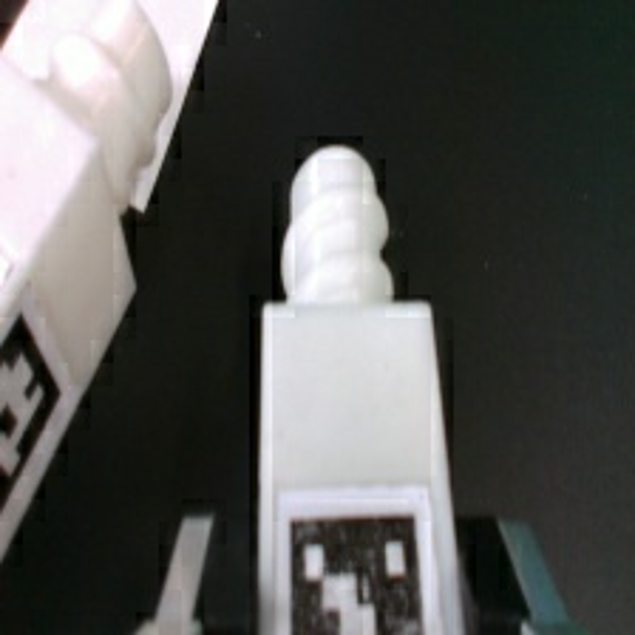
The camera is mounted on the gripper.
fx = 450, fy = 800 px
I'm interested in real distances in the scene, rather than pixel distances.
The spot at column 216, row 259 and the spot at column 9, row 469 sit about 50 millimetres from each other.
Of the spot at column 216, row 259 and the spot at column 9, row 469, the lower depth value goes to the spot at column 9, row 469.
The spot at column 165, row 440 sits 100 millimetres from the camera.
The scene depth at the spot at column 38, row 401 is 86 millimetres.
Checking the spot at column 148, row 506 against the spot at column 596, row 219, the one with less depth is the spot at column 148, row 506.
